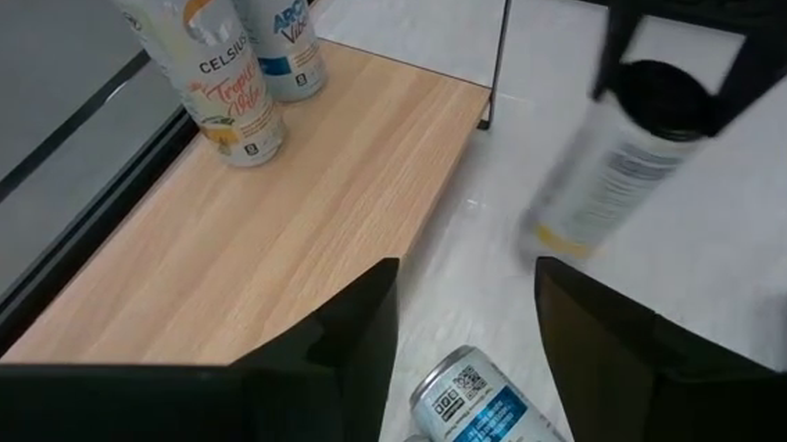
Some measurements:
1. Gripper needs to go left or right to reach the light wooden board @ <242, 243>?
left
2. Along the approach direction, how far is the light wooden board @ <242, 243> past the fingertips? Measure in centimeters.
18.7 centimetres
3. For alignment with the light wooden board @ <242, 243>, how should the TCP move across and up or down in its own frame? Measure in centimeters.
13.8 centimetres left / 8.2 centimetres down
